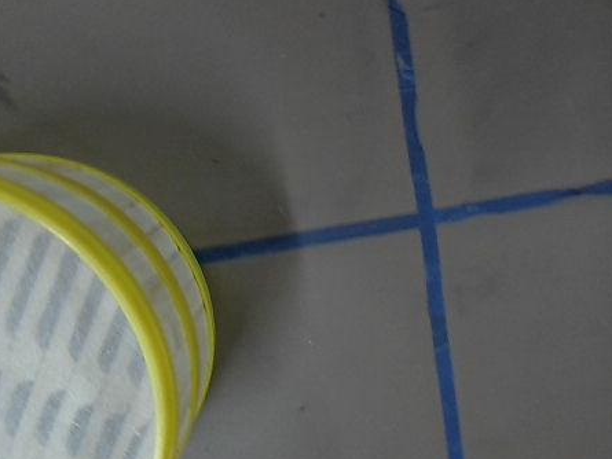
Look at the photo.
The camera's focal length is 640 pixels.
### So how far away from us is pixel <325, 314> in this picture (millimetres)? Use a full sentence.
From where the picture was taken, pixel <325, 314> is about 395 millimetres away.

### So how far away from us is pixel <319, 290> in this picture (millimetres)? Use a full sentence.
From where the picture was taken, pixel <319, 290> is about 393 millimetres away.

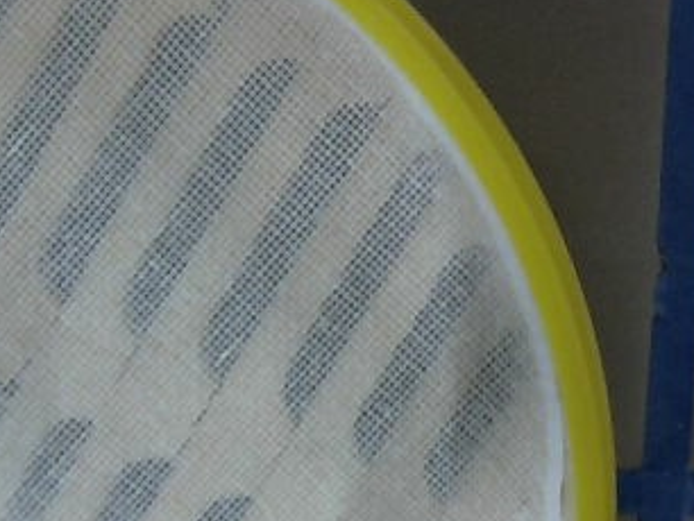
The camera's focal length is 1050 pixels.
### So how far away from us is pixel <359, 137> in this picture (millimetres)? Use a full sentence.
From where the picture was taken, pixel <359, 137> is about 181 millimetres away.

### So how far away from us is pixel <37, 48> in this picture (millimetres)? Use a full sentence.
From where the picture was taken, pixel <37, 48> is about 186 millimetres away.

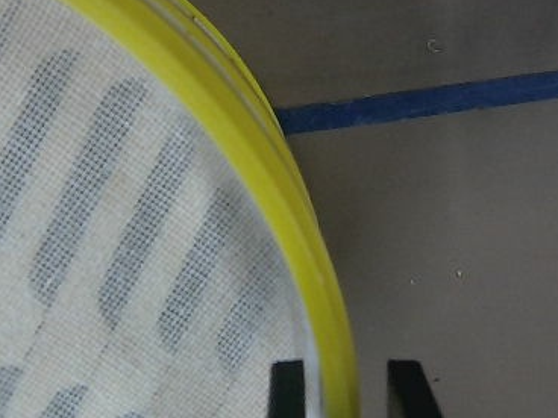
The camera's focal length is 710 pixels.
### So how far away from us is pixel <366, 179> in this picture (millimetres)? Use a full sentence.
From where the picture was taken, pixel <366, 179> is about 253 millimetres away.

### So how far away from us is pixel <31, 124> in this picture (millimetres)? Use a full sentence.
From where the picture was taken, pixel <31, 124> is about 156 millimetres away.

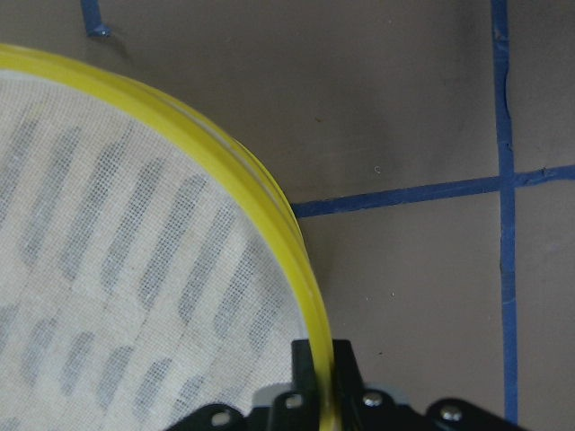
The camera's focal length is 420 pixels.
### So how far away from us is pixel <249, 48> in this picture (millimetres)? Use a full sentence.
From where the picture was taken, pixel <249, 48> is about 252 millimetres away.

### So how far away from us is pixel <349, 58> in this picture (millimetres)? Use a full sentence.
From where the picture was taken, pixel <349, 58> is about 255 millimetres away.

